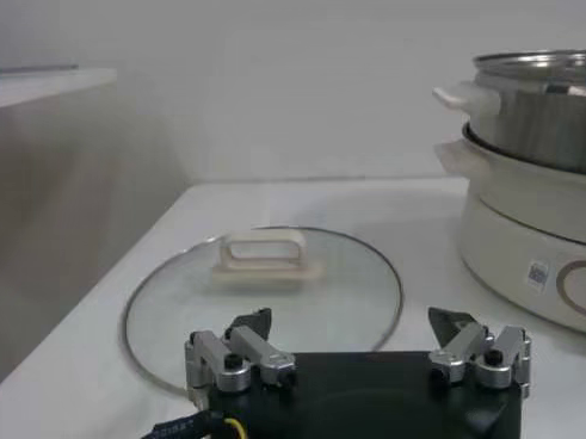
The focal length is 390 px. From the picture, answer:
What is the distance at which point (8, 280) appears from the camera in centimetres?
88.4

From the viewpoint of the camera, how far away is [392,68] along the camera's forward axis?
63.0cm

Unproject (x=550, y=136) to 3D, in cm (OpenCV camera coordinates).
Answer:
(19.6, -6.3, 28.0)

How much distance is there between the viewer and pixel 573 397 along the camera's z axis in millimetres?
271

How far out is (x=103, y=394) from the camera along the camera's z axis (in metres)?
0.323

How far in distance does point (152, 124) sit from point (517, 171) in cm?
60.7

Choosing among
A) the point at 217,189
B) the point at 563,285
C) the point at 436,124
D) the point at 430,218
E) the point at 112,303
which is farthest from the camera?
the point at 217,189

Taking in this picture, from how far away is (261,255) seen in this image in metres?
0.403

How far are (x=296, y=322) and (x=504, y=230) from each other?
21.3 centimetres

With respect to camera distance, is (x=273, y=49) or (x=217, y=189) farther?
(x=217, y=189)

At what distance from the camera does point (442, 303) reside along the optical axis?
0.384 metres

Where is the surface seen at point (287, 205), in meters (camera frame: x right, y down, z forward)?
(-0.008, -0.022, 0.633)

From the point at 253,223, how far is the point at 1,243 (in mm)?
594

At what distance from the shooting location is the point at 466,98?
33.2cm

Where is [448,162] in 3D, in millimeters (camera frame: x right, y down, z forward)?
(154, -56, 375)

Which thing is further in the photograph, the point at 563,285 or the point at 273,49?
the point at 273,49

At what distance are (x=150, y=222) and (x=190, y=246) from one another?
11.79 inches

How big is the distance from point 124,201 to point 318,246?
18.05 inches

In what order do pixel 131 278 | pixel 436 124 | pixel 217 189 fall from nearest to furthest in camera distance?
1. pixel 131 278
2. pixel 436 124
3. pixel 217 189

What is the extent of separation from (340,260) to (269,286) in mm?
93

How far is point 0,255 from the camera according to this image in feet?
2.816

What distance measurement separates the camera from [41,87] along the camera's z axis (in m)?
0.445

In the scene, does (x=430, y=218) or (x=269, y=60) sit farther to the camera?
(x=269, y=60)
